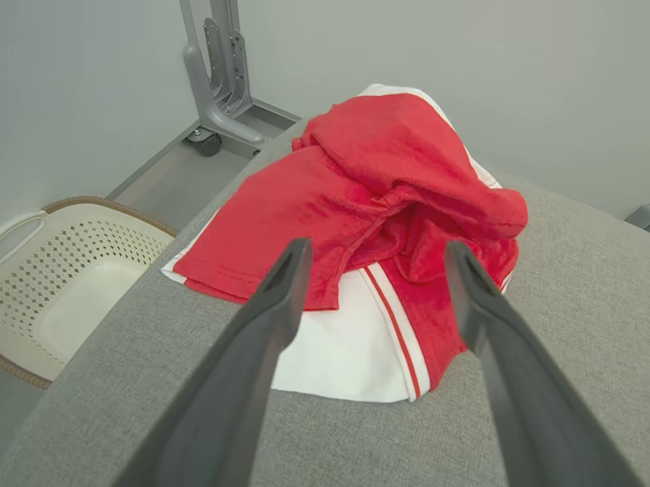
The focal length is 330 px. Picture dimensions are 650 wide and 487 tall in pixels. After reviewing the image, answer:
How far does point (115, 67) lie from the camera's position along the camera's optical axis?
21.53 inches

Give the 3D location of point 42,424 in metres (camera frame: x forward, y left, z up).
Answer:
(0.212, 0.169, -0.109)

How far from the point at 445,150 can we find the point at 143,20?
0.60 metres

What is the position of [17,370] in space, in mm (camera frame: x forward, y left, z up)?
(439, 380, -158)

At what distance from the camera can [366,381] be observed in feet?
0.69

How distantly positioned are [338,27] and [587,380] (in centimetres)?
64.5

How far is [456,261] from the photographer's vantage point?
0.296ft

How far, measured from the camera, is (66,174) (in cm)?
55.0

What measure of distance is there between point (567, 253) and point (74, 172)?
0.70 m

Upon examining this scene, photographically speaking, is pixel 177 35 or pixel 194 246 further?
pixel 177 35

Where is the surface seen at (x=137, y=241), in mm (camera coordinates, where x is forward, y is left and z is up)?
(606, 321, 4)

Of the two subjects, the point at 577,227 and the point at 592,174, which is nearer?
the point at 577,227

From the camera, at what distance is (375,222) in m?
0.21

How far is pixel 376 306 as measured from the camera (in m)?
0.24

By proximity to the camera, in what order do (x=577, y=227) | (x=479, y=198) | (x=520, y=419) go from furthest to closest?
(x=577, y=227), (x=479, y=198), (x=520, y=419)

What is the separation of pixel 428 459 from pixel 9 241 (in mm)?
607

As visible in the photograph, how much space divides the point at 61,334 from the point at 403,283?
24.38 inches

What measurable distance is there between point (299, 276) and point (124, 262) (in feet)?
2.14

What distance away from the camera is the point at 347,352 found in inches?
8.80

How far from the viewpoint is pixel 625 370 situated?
0.747ft

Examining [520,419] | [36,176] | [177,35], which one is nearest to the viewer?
[520,419]

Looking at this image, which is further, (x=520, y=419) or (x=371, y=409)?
(x=371, y=409)

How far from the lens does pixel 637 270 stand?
0.28 metres
